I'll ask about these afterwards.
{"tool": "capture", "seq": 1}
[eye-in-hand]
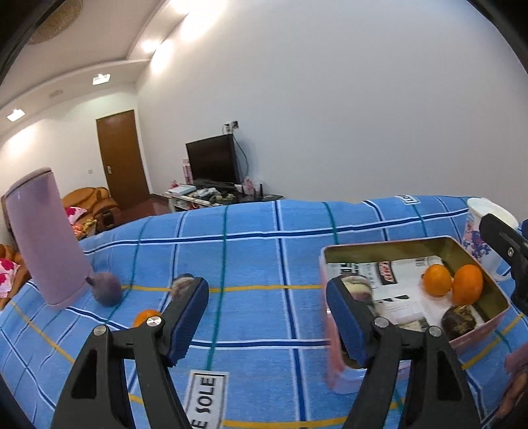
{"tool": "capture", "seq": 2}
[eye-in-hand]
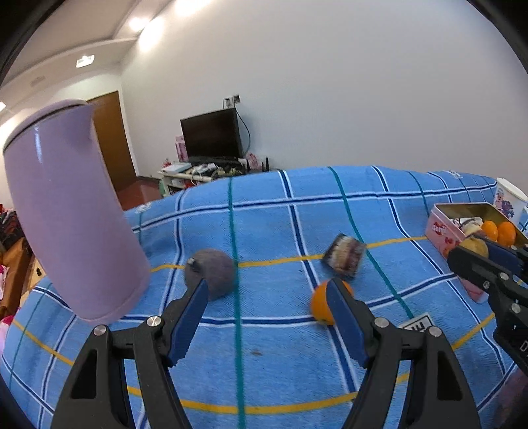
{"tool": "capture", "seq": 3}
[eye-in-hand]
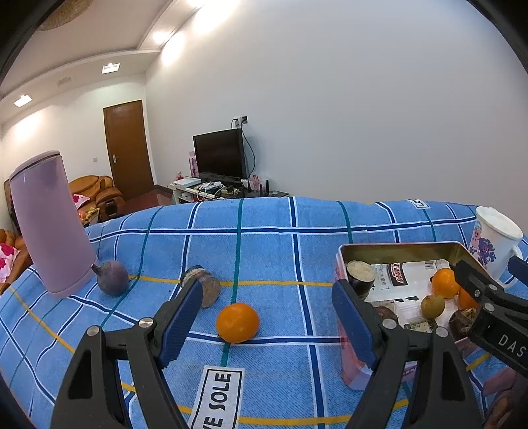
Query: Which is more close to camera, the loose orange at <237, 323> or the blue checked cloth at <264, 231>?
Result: loose orange
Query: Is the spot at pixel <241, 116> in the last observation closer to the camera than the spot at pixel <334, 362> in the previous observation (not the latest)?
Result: nope
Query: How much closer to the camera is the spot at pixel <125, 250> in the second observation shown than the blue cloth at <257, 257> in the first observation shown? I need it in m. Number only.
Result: 0.08
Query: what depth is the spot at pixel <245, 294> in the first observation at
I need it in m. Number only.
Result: 0.23
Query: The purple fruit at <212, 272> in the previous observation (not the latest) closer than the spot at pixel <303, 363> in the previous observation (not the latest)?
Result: nope
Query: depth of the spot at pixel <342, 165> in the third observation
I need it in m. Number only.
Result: 1.21
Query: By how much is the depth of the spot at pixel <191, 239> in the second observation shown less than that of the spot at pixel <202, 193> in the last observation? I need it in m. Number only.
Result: 1.54
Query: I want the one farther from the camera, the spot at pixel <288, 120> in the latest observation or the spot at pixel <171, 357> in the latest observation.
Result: spot at pixel <288, 120> in the latest observation
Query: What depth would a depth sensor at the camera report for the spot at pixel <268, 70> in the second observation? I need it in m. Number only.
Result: 1.20
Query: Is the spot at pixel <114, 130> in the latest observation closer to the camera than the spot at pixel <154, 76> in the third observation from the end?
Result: nope
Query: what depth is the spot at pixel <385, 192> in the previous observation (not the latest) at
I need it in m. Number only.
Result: 0.27
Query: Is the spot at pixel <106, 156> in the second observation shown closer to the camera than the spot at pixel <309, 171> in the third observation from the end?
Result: nope
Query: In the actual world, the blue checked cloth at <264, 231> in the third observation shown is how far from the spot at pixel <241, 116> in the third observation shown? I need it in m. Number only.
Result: 1.68
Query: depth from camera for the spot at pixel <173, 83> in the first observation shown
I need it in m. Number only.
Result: 2.01
